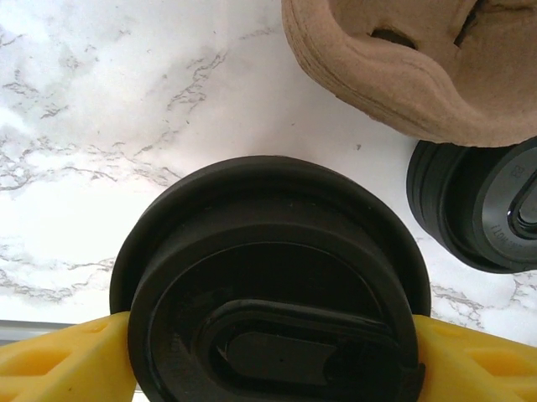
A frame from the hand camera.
Operator: Please state the horizontal and vertical adjustment that aligns the gripper's axis with the loose black lid near (478,209).
Options: left by 0.095m; up by 0.005m | right by 0.095m; up by 0.005m
Robot: right by 0.095m; up by 0.005m
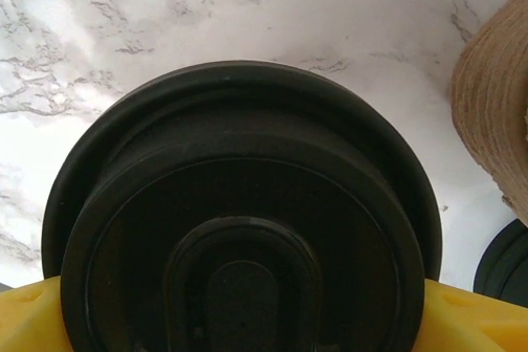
Operator: Please state the horizontal and vertical adjustment that aligns the gripper's axis with the takeout coffee near (244,232).
Options: right by 0.001m; up by 0.024m | right by 0.001m; down by 0.024m
Robot: right by 0.001m; up by 0.024m
